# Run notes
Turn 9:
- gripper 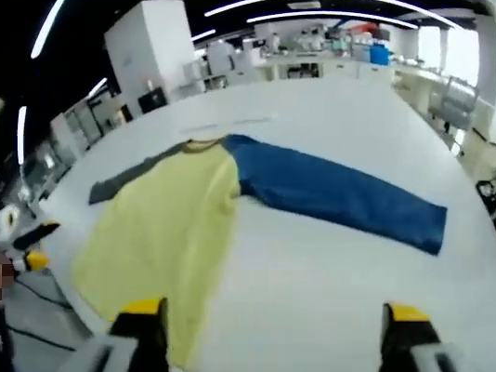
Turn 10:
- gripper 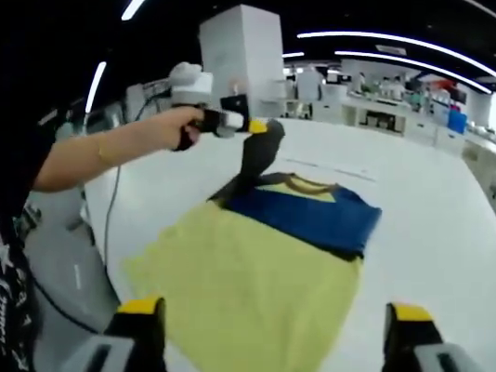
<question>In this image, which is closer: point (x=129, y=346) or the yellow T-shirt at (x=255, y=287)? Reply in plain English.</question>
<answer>Between point (x=129, y=346) and the yellow T-shirt at (x=255, y=287), the one closer to the camera is point (x=129, y=346).</answer>
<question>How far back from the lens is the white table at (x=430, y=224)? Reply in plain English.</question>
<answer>From where the picture was taken, the white table at (x=430, y=224) is about 257 mm away.</answer>
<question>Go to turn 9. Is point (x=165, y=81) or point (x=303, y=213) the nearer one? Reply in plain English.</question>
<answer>When point (x=165, y=81) and point (x=303, y=213) are compared by distance to the camera, the closer is point (x=303, y=213).</answer>
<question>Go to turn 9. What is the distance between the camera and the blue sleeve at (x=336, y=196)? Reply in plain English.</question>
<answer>From the look of it, the blue sleeve at (x=336, y=196) is 242 mm from the camera.</answer>
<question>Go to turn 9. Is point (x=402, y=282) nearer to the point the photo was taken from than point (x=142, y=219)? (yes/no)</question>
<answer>Yes.</answer>
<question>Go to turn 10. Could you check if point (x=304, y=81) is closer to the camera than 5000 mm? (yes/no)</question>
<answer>Yes.</answer>
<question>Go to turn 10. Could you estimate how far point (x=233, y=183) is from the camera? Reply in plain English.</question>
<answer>The distance between the lens and point (x=233, y=183) is 494 mm.</answer>
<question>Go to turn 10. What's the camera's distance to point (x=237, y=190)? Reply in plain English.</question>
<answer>Seen from the camera, point (x=237, y=190) lies at a depth of 464 mm.</answer>
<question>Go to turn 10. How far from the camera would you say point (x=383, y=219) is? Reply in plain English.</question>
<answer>Seen from the camera, point (x=383, y=219) lies at a depth of 310 mm.</answer>
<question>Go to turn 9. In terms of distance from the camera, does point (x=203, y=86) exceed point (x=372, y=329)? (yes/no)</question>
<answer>Yes.</answer>
